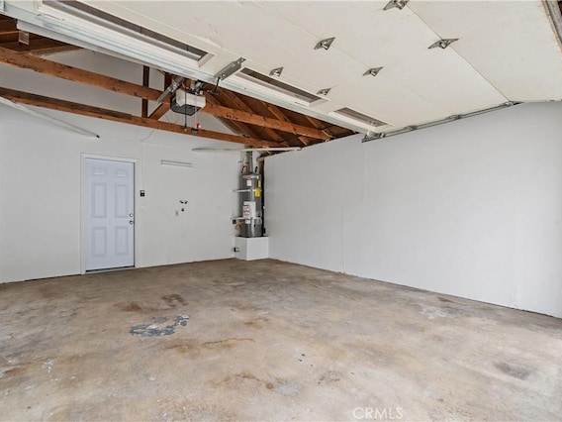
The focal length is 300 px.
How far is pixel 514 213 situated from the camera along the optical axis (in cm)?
348

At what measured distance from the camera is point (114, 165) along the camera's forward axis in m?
5.80

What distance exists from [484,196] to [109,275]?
19.4 ft

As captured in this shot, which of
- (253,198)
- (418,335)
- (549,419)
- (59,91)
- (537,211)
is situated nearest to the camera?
(549,419)

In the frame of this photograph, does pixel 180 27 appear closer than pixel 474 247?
Yes

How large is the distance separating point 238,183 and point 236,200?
428 millimetres

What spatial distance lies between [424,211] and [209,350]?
3484 millimetres

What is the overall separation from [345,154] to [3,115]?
5.64 meters

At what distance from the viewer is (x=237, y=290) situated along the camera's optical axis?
4.28 meters

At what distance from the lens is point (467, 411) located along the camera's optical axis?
168 cm

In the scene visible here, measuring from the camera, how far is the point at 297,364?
220 cm

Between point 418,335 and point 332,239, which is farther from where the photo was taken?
point 332,239

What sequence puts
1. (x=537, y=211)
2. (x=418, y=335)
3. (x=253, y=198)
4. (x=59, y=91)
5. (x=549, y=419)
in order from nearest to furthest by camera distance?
1. (x=549, y=419)
2. (x=418, y=335)
3. (x=537, y=211)
4. (x=59, y=91)
5. (x=253, y=198)

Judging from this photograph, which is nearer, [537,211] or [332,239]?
[537,211]

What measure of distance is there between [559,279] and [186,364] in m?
3.84

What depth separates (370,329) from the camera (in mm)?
2860

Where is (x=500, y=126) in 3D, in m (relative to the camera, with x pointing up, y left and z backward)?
(1.03, -2.68, -3.60)

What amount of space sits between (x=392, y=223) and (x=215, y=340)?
3322 millimetres

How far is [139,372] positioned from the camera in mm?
2079

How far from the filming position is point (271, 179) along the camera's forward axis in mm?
7284

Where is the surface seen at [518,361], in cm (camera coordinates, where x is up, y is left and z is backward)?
(-114, -181, -224)

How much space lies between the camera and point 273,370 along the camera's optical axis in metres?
2.10

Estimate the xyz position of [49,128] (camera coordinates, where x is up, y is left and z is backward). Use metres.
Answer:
(1.41, 3.93, -5.10)
